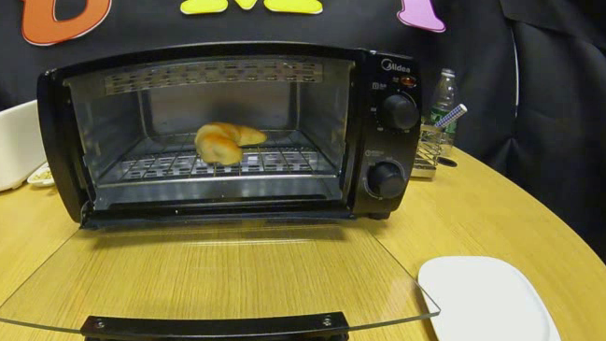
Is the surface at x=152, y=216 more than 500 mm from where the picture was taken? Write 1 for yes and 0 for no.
0
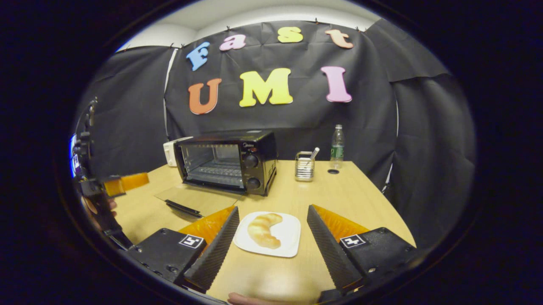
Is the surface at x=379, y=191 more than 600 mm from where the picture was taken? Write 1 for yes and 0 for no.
0
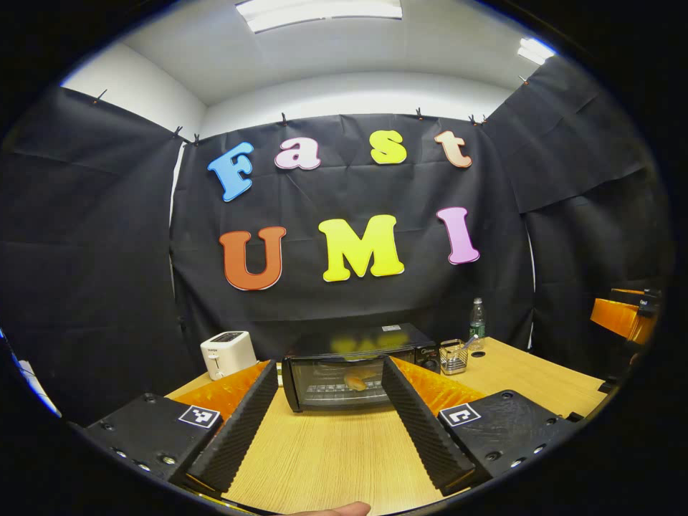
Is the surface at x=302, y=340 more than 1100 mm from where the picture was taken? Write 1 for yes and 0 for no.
0
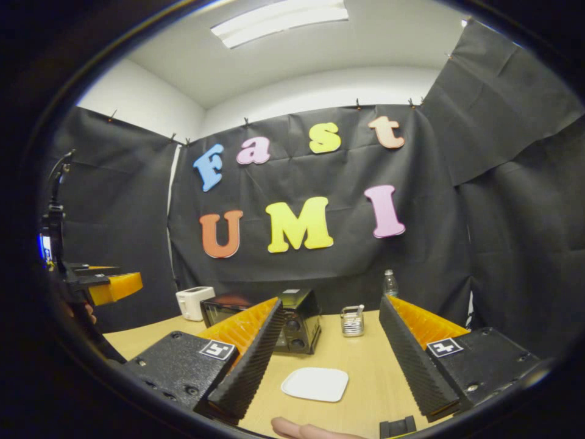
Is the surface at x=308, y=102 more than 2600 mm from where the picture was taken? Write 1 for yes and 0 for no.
0
